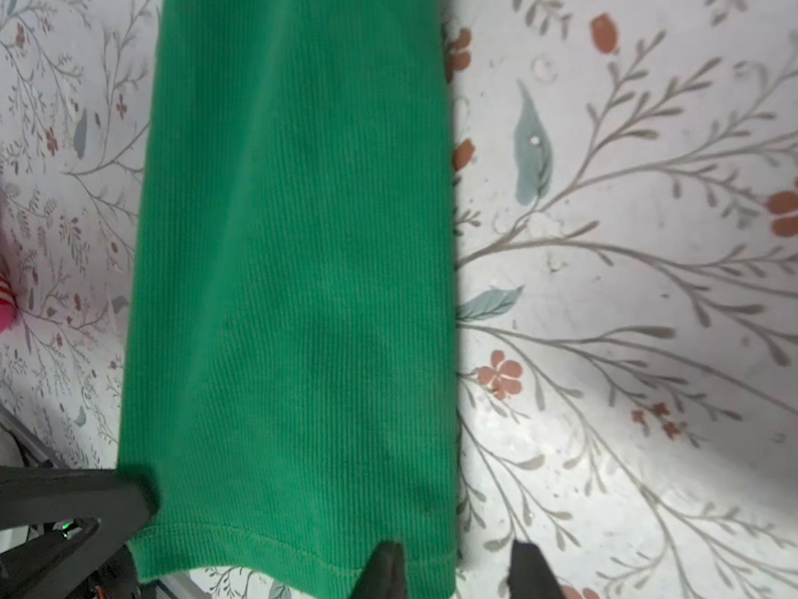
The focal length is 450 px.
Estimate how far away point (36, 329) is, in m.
0.381
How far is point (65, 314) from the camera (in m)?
0.342
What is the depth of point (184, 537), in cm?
16.8
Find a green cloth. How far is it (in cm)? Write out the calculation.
Pixel: (288, 429)
Endpoints: (136, 263), (452, 263)
Span in the image = 452 − 136 = 316 px
Actual span ≈ 11.1 cm
Distance from the camera = focal length × actual span / span in the image = 450 × 11.1 / 316 = 15.8 cm
